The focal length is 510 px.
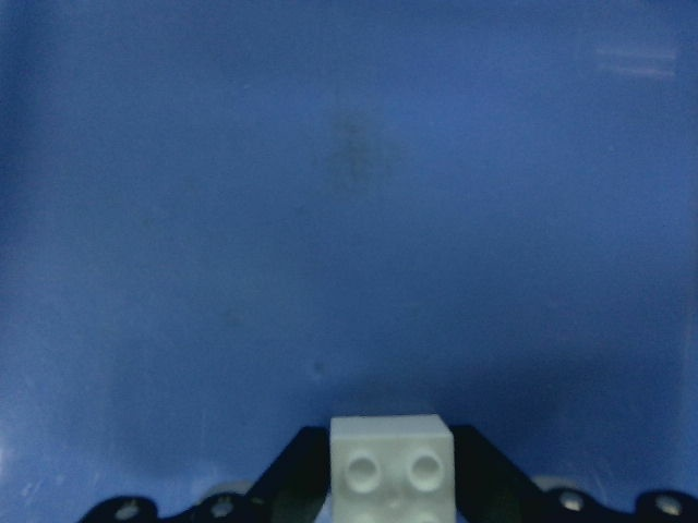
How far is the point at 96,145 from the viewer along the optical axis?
16.1 cm

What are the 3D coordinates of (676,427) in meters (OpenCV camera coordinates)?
(0.101, 0.051, 0.156)

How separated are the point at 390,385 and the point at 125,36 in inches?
5.52

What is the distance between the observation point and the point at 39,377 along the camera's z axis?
0.514 feet

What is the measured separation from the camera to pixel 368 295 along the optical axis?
0.521 feet

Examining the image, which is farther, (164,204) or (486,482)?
(164,204)

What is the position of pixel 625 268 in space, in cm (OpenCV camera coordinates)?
(8.7, 0.2, 16.1)

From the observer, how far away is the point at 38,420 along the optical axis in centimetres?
15.6

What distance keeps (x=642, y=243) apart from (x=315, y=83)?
0.116 meters

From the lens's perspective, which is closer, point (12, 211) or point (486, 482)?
point (486, 482)

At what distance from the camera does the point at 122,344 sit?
15.8cm

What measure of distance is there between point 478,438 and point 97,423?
11.6 cm

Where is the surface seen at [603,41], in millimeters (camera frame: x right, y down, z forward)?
(82, -72, 164)

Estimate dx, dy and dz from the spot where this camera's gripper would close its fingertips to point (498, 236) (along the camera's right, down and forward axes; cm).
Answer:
(3.4, -6.6, 0.0)

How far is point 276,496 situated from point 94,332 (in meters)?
0.082

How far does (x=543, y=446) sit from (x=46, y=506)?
15.4 cm

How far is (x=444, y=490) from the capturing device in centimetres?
13.2

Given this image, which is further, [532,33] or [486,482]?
[532,33]

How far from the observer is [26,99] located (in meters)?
0.161

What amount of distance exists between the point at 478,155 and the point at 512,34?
4.2 centimetres

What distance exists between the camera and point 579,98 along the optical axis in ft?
0.535

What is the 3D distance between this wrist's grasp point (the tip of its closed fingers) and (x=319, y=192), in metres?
0.083

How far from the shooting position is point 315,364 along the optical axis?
0.158 m

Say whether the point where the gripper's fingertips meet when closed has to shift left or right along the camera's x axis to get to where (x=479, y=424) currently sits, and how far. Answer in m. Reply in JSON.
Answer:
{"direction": "right", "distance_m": 0.027}
